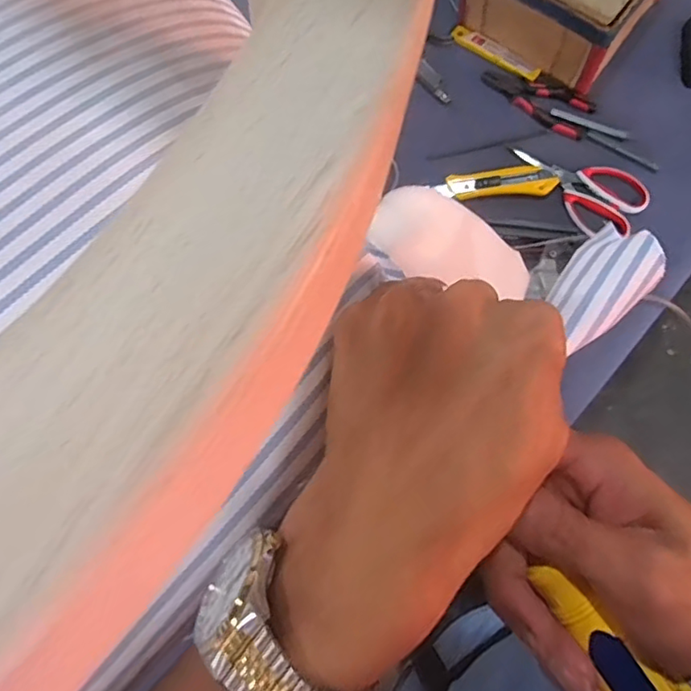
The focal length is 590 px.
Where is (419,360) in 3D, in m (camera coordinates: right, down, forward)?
(0.023, 0.004, 0.182)

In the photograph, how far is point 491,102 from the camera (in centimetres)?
74.0

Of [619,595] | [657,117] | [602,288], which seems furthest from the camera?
[657,117]

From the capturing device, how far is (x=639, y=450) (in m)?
1.35

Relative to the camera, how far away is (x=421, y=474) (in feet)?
0.58

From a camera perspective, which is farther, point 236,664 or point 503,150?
point 503,150

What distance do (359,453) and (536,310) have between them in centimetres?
7.1

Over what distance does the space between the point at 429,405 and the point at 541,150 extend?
659mm

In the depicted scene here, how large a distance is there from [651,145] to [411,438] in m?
0.73

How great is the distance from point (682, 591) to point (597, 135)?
66.4 centimetres

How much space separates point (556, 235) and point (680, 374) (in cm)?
88.6

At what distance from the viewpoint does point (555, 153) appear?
0.73 metres

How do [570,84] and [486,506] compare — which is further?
[570,84]

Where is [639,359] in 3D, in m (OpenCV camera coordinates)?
(0.721, 0.037, 1.374)

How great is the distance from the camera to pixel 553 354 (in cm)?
18.2

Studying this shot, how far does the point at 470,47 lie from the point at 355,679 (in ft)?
2.62

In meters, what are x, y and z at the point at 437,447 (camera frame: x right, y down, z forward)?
(0.028, 0.030, 0.178)

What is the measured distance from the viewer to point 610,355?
2.310 ft

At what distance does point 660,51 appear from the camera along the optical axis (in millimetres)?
756

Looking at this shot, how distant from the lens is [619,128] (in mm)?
712

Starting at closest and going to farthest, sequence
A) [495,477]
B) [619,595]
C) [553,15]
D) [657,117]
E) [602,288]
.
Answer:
[495,477], [619,595], [602,288], [553,15], [657,117]

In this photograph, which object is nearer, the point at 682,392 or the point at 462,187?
the point at 462,187

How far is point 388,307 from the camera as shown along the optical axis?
19.0 centimetres
